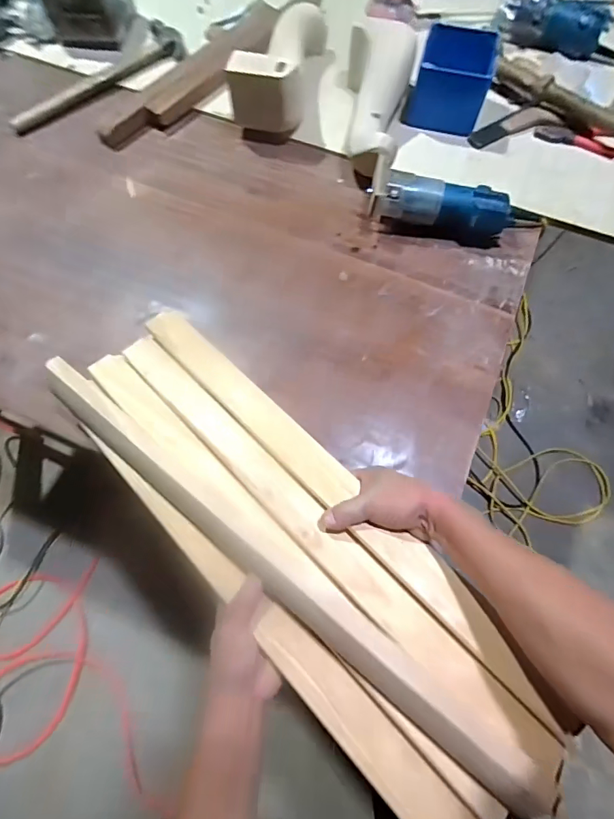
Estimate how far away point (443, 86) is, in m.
0.752
